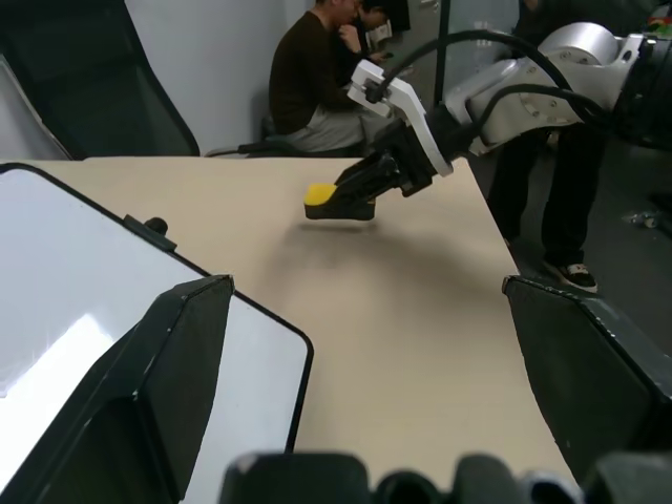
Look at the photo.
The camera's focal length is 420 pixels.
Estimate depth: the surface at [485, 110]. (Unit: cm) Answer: 31.3
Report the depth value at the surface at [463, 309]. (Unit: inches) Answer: 12.3
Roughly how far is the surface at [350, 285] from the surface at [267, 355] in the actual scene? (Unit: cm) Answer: 11.8
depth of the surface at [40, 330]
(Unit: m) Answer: 0.174
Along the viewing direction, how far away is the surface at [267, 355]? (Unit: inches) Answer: 9.4
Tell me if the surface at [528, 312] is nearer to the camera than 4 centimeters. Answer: no
